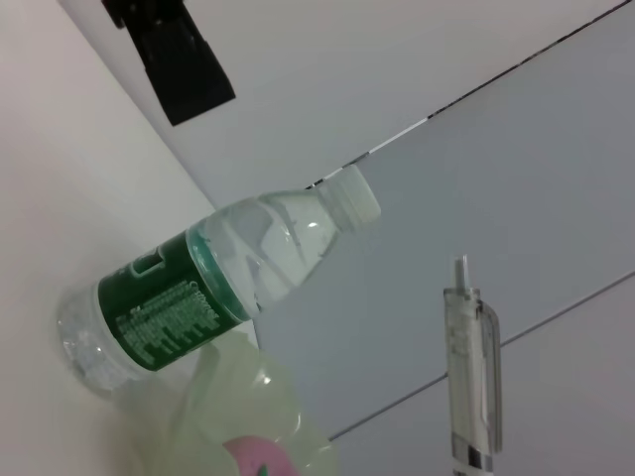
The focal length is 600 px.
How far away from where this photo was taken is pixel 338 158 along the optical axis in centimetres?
84.6

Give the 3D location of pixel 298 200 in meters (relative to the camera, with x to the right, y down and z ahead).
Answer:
(-0.014, -0.020, 0.313)

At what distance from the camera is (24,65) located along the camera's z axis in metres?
0.472

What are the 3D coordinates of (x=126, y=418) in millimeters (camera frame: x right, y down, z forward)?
(-109, 99, 335)

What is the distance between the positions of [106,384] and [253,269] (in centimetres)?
10.3

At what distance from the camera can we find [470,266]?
610mm

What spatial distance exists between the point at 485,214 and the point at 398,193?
133mm

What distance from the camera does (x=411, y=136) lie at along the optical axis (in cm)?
83.4

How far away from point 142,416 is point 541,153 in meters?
0.521

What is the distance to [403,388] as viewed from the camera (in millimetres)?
543

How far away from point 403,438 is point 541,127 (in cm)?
41.1

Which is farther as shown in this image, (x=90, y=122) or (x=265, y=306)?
(x=90, y=122)

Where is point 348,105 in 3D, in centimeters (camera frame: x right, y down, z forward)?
(3.3, -18.0, 80.8)

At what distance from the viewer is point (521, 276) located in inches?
22.53

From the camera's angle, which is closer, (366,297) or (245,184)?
(366,297)

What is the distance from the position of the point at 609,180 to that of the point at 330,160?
36.9 centimetres

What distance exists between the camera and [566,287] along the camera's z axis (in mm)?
540

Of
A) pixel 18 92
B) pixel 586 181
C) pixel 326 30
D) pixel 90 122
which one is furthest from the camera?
pixel 326 30

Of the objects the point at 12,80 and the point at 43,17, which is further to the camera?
the point at 43,17

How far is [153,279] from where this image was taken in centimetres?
30.6

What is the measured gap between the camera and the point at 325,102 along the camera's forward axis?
2.622 ft

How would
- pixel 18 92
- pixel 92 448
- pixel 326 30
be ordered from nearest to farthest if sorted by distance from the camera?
pixel 92 448 → pixel 18 92 → pixel 326 30

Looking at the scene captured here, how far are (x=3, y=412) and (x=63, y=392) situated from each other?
1.80 inches
